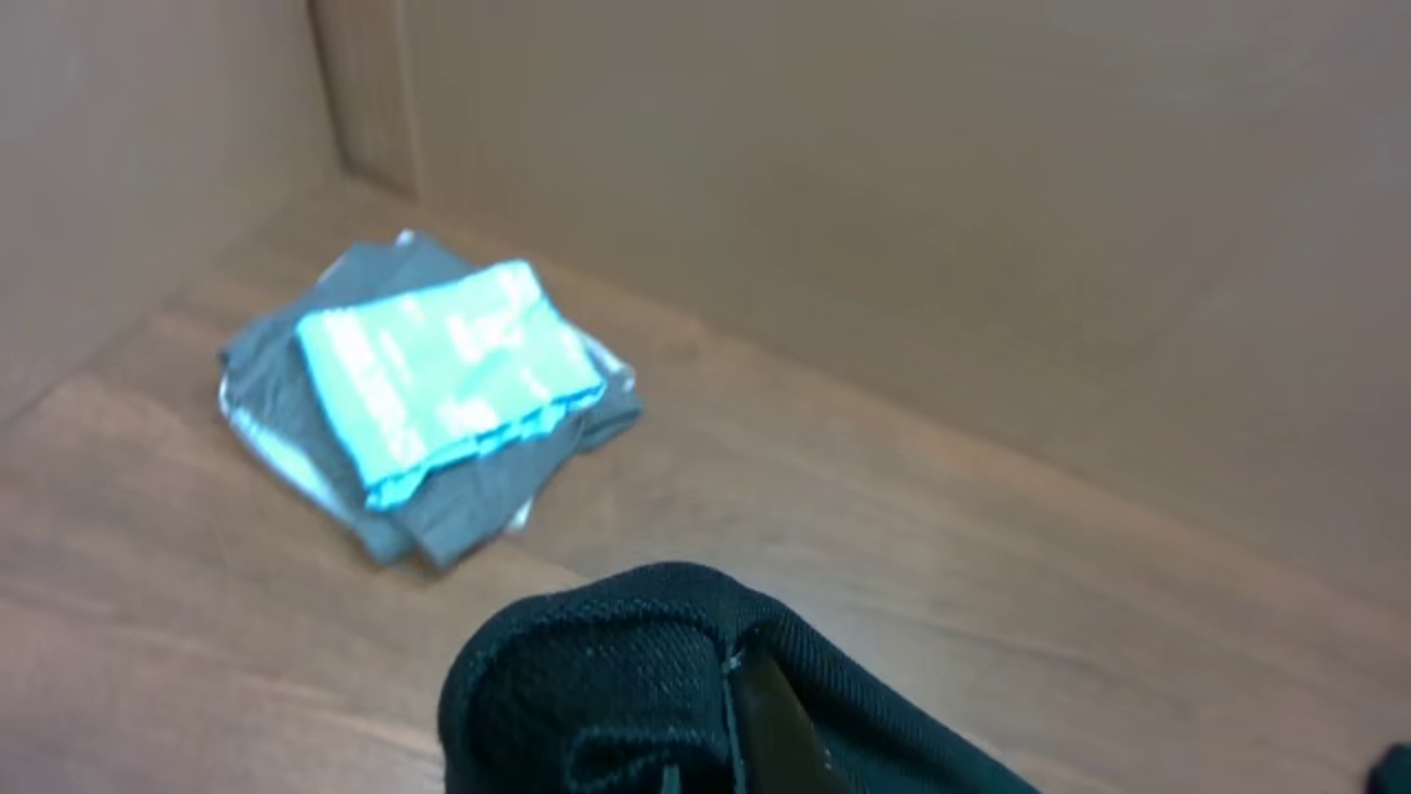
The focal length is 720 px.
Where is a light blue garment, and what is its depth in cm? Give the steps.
Location: (453, 371)
Edges: (330, 420), (558, 315)
Size in pixels = sqrt((558 - 330)^2 + (420 - 315)^2) = 251 px
True size: about 22.7 cm
Distance from the camera = focal length * true size / size in pixels = 720 * 22.7 / 251 = 65.1 cm
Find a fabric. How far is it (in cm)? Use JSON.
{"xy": [669, 614], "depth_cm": 8.8}
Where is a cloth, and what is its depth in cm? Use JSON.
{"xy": [472, 497], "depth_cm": 58.7}
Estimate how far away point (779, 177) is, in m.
0.705
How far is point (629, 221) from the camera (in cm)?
80.1
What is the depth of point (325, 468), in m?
0.590
